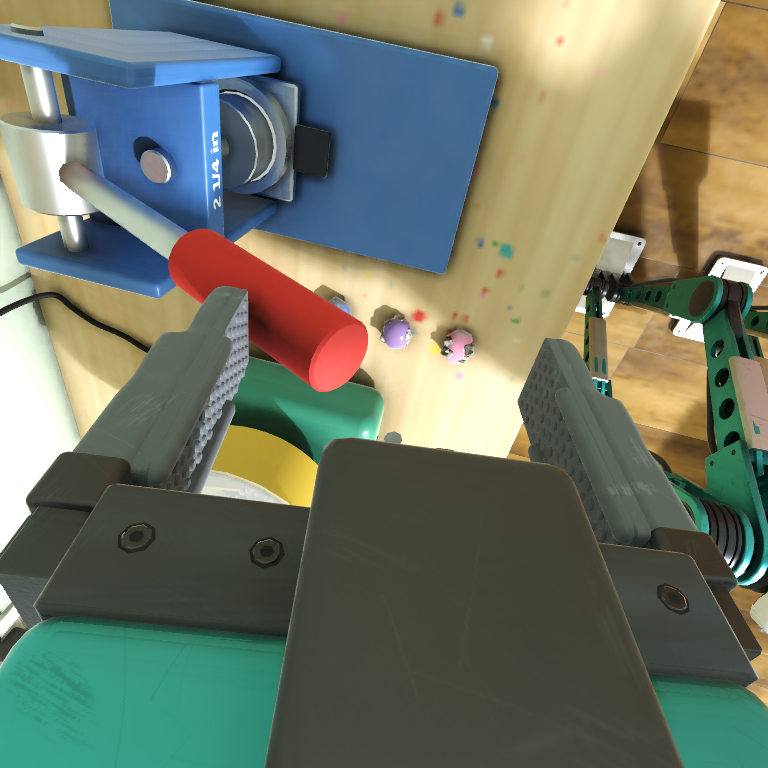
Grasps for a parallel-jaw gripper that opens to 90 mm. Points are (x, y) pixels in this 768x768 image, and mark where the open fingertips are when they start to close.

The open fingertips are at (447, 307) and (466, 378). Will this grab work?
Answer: Yes

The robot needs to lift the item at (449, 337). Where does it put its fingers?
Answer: [[431, 341], [485, 347]]

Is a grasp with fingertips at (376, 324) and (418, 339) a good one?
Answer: Yes

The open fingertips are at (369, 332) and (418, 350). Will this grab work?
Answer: Yes

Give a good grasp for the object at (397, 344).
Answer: [[373, 321], [423, 338]]

